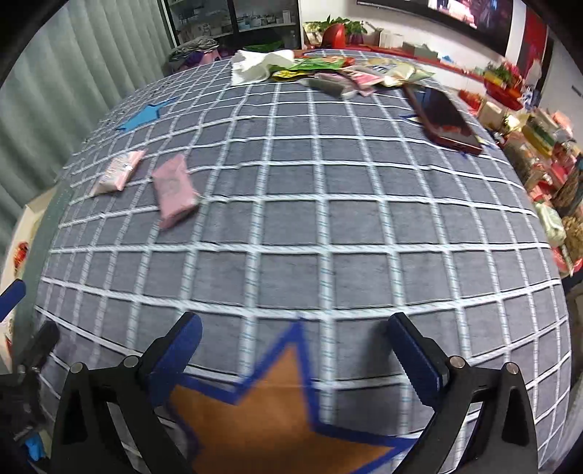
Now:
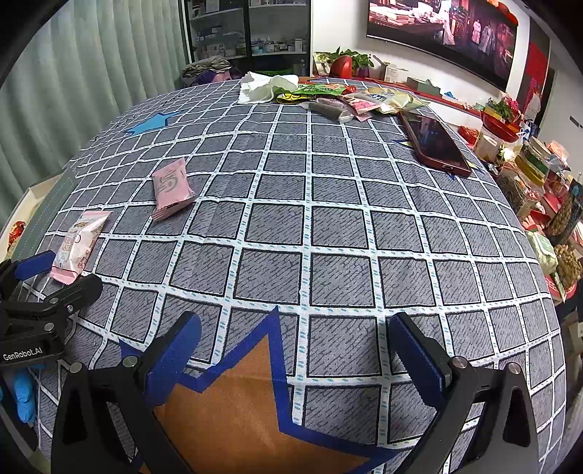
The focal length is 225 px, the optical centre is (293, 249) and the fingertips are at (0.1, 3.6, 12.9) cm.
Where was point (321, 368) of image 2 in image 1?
[349, 371]
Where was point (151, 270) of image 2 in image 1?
[165, 284]
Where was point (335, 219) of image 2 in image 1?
[350, 213]
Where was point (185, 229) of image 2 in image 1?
[195, 236]
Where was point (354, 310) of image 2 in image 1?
[376, 310]
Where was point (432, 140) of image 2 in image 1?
[441, 115]
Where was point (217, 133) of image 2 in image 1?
[214, 121]
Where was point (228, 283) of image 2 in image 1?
[248, 292]
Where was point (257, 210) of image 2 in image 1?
[268, 209]
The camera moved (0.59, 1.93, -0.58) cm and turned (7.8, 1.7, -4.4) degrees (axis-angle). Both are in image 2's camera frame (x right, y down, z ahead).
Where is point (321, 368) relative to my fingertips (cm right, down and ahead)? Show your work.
Match in image 1: (349, 371)
Lens distortion: too large to triangulate
Depth ≈ 9.7 cm
Right of the camera ≈ 1.3 cm
Down from the camera ≈ 5.7 cm
Offset = (right, down, depth) - fingertips = (1.3, 5.7, 9.7) - (0.1, 3.6, 12.9) = (1.2, 2.1, -3.2) cm
Would the fingertips close on that exact spot? maybe
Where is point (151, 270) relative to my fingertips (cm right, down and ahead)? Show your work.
Match in image 1: (165, 284)
Lens distortion: significant, but it mostly cancels in the depth
Without the rotation = (165, 284) rotated by (-7.8, -1.7, 4.4) degrees = (149, 306)
Disparity in y = 306 - 270 = 36 px
Pixels from centre = 306 - 249 = 57 px
Depth = (focal length · move down - pixels from centre · move ahead) / disparity = (225 · 1.93 - 57 · (-0.58)) / 36 = (434.25 - (-33.06)) / 36 = 467.31 / 36 = 13.0 cm
Right of the camera ≈ -9.6 cm
Down from the camera ≈ 1.4 cm
Offset = (right, down, depth) - fingertips = (-9.6, 1.4, 13.0) - (0.1, 3.6, 12.9) = (-9.7, -2.2, 0.1) cm
Would the fingertips close on that exact spot? no
